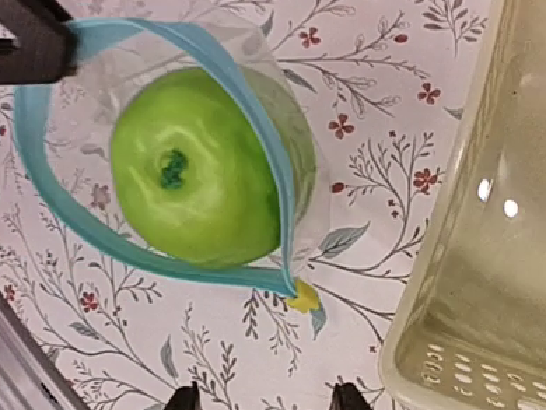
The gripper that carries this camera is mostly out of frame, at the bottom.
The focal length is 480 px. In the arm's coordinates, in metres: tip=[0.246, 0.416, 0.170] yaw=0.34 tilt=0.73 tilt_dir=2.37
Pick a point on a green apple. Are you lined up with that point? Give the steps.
Green apple: at (192, 175)
Where the gripper would land if it went straight down: (379, 310)
Error right in the picture ≈ -0.031 m
Error up in the picture ≈ 0.057 m
Picture right, in the arm's axes = (cos(yaw), sin(yaw)) = (cos(0.34), sin(0.34)) = (0.943, 0.333)
Picture up, in the arm's axes = (-sin(yaw), cos(yaw)) = (-0.333, 0.943)
Move = error right × picture right + error up × picture up = -0.031 × (0.943, 0.333) + 0.057 × (-0.333, 0.943) = (-0.048, 0.043) m
New position = tip + move = (0.246, 0.416) + (-0.048, 0.043) = (0.198, 0.459) m
Length of the move = √((-0.048)² + 0.043²) = 0.064 m
Lined up (within 0.02 m)? 0.064 ≥ 0.02, so no
